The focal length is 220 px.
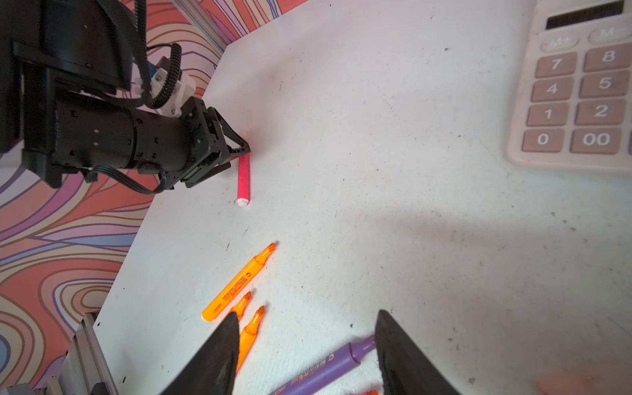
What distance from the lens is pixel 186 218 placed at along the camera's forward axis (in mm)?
392

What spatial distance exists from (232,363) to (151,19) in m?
0.72

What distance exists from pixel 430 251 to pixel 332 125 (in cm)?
17.4

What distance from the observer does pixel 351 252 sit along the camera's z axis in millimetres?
203

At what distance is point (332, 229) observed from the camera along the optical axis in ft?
0.73

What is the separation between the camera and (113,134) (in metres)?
0.19

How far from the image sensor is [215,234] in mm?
327

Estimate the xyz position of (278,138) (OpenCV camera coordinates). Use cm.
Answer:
(-3.6, -8.1, 32.7)

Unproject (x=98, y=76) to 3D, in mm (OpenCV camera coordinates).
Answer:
(-151, -84, 164)

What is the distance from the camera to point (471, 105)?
0.624ft

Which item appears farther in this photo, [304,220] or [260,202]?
[260,202]

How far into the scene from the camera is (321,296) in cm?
20.3

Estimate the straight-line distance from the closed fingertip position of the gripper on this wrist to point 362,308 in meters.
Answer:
0.10

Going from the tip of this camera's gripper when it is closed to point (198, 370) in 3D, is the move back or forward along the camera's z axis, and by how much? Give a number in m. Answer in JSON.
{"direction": "back", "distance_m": 0.030}

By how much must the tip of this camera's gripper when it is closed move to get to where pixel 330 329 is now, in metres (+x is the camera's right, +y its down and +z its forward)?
(0.024, 0.055, 0.093)

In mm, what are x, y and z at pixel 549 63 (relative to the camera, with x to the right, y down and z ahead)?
(167, -85, 150)

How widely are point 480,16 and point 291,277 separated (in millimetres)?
306

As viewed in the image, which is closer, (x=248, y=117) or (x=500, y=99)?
(x=500, y=99)

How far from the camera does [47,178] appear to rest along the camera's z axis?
0.17 meters

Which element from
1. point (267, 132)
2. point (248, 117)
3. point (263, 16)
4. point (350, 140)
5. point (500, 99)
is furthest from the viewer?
point (263, 16)

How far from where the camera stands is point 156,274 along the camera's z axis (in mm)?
380

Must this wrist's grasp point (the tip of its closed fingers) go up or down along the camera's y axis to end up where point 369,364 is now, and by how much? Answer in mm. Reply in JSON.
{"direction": "down", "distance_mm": 65}

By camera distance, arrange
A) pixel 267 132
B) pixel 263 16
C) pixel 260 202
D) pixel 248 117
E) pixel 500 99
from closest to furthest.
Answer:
pixel 500 99, pixel 260 202, pixel 267 132, pixel 248 117, pixel 263 16

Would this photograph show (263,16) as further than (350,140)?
Yes

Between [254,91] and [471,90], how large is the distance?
350 millimetres

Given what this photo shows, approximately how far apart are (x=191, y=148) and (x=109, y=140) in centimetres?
7.2

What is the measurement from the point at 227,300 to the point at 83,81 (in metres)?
0.23
